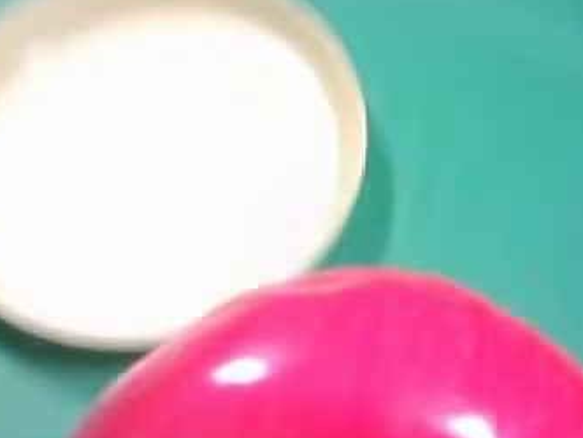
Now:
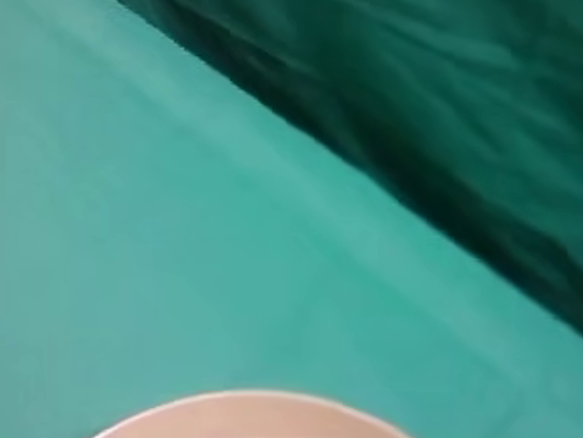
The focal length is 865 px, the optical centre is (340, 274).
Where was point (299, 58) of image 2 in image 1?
out of view
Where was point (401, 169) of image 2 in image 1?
out of view
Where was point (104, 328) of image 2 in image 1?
out of view
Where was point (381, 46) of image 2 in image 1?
out of view
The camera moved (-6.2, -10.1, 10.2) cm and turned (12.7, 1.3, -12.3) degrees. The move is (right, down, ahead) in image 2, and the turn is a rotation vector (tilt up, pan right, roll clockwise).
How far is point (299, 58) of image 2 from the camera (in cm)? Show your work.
In image 1: out of view, so can't triangulate
Depth: about 49.2 cm
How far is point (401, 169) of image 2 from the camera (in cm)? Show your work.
In image 1: out of view, so can't triangulate
Depth: about 47.6 cm
